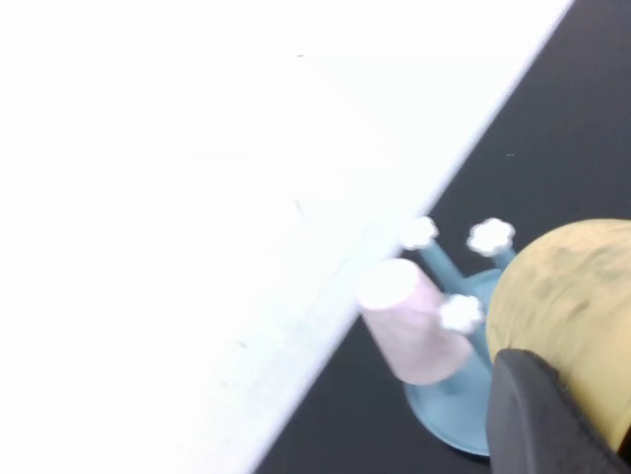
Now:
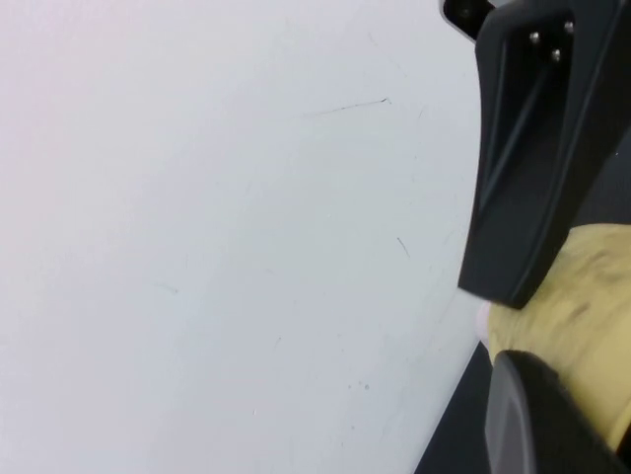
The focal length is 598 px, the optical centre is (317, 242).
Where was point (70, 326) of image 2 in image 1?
out of view
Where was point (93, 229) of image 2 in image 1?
out of view
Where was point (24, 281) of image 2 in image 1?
out of view
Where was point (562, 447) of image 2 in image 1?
on the gripper
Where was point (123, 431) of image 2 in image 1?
out of view
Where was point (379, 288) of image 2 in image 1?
[266, 242]
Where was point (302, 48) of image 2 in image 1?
out of view
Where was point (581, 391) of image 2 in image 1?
on the gripper
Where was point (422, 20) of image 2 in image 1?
out of view
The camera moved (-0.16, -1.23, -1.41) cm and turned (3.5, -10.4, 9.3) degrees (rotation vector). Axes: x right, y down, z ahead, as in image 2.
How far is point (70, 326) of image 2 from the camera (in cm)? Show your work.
Match in image 1: out of view, so can't triangulate
Estimated depth: about 49.5 cm
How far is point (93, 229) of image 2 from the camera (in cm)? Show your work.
Match in image 1: out of view, so can't triangulate
Estimated depth: about 50.4 cm
